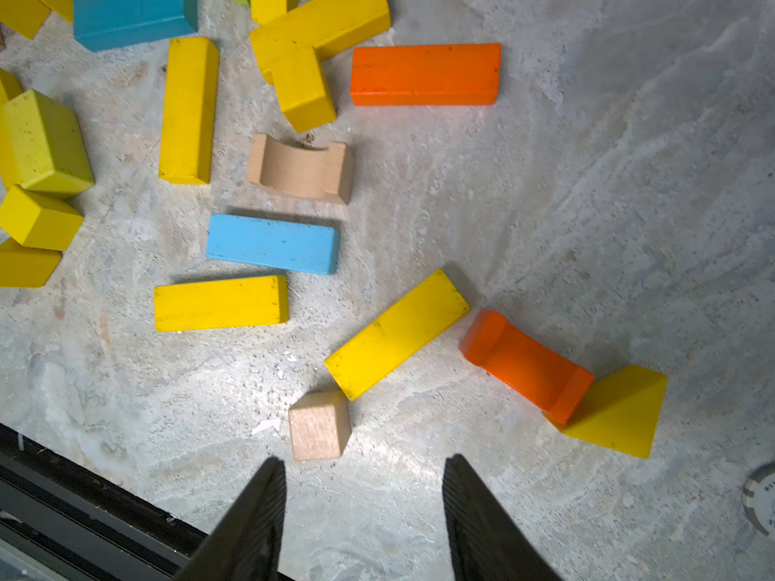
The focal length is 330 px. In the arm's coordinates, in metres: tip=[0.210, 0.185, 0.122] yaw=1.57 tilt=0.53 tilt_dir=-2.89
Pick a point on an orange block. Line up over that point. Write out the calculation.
Orange block: pixel (553, 382)
Spot straight below the gripper: (379, 384)
Error right in the picture ~ 0.095 m
Error up in the picture ~ 0.008 m
Picture right, in the arm's axes = (cos(yaw), sin(yaw)) = (cos(1.57), sin(1.57)) = (0.001, 1.000)
Picture up, in the arm's axes = (-sin(yaw), cos(yaw)) = (-1.000, 0.001)
Move = error right * picture right + error up * picture up = 0.095 * (0.001, 1.000) + 0.008 * (-1.000, 0.001) = (-0.008, 0.095) m
New position = tip + move = (0.210, 0.185) + (-0.008, 0.095) = (0.202, 0.280) m
Distance to move = sqrt((-0.008)**2 + 0.095**2) = 0.095 m
Lined up to begin with (within 0.02 m)? 0.095 >= 0.02, so no
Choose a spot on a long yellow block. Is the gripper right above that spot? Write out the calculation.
Long yellow block: pixel (424, 313)
Spot straight below the gripper: (379, 384)
Error right in the picture ~ 0.027 m
Error up in the picture ~ 0.042 m
Picture right, in the arm's axes = (cos(yaw), sin(yaw)) = (cos(1.57), sin(1.57)) = (0.001, 1.000)
Picture up, in the arm's axes = (-sin(yaw), cos(yaw)) = (-1.000, 0.001)
Move = error right * picture right + error up * picture up = 0.027 * (0.001, 1.000) + 0.042 * (-1.000, 0.001) = (-0.042, 0.027) m
New position = tip + move = (0.210, 0.185) + (-0.042, 0.027) = (0.168, 0.212) m
Distance to move = sqrt((-0.042)**2 + 0.027**2) = 0.050 m
Lined up (within 0.02 m)? 0.050 >= 0.02, so no
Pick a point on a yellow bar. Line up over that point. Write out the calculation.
Yellow bar: pixel (185, 129)
Spot straight below the gripper: (379, 384)
Error right in the picture ~ -0.133 m
Error up in the picture ~ 0.156 m
Picture right, in the arm's axes = (cos(yaw), sin(yaw)) = (cos(1.57), sin(1.57)) = (0.001, 1.000)
Picture up, in the arm's axes = (-sin(yaw), cos(yaw)) = (-1.000, 0.001)
Move = error right * picture right + error up * picture up = -0.133 * (0.001, 1.000) + 0.156 * (-1.000, 0.001) = (-0.156, -0.133) m
New position = tip + move = (0.210, 0.185) + (-0.156, -0.133) = (0.054, 0.052) m
Distance to move = sqrt((-0.156)**2 + (-0.133)**2) = 0.205 m
Lined up to begin with (within 0.02 m)? 0.205 >= 0.02, so no
